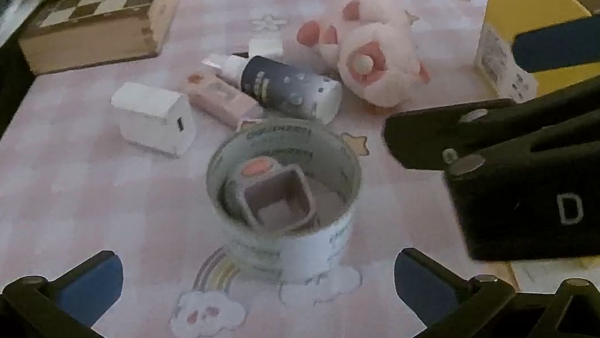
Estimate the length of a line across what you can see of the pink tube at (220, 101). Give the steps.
Physical size ≈ 2.6 cm
Endpoints: (212, 115), (230, 86)
Apparent size = √((230 − 212)² + (115 − 86)²) = 34 px
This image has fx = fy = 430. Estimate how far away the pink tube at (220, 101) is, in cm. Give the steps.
Distance from the camera = focal length × physical size / apparent size = 430 × 2.6 / 34 = 32.9 cm
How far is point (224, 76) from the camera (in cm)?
33.5
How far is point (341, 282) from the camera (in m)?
0.221
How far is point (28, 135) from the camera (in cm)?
33.4
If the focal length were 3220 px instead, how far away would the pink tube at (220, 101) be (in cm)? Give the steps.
Distance from the camera = focal length × physical size / apparent size = 3220 × 2.6 / 34 = 246.2 cm
